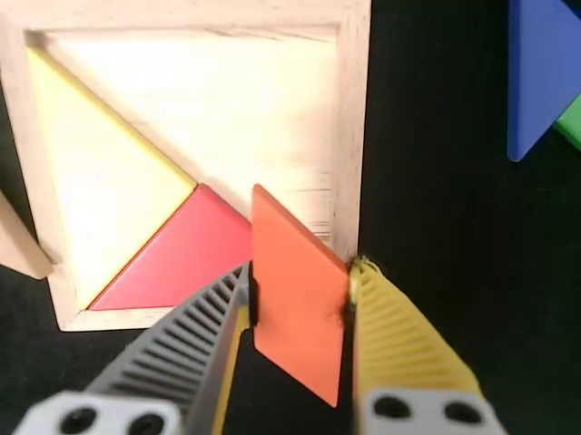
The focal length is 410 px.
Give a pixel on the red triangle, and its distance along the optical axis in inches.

(182, 254), 6 inches

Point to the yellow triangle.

(100, 189)

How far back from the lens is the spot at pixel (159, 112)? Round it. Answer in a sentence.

The distance from the camera to the spot at pixel (159, 112) is 6 inches.

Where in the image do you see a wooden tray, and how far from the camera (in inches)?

(351, 109), 6 inches

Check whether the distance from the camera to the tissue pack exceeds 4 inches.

I can't tell, because I don't see any tissue pack.

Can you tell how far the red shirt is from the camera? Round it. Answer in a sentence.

I don't see any red shirt in this image.

